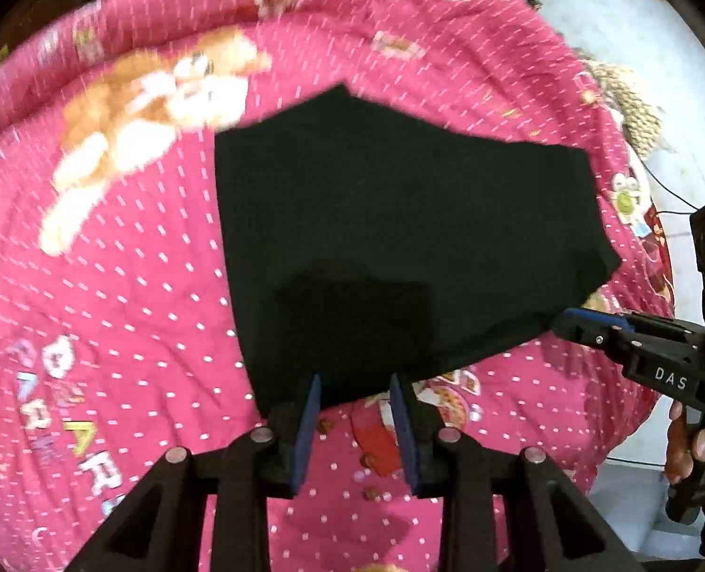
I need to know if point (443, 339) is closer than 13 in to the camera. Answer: Yes
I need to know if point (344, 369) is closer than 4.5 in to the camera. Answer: No
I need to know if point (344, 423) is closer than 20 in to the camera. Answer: Yes
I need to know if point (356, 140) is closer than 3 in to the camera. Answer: No
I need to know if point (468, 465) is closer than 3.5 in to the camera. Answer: Yes
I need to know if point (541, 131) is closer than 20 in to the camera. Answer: Yes
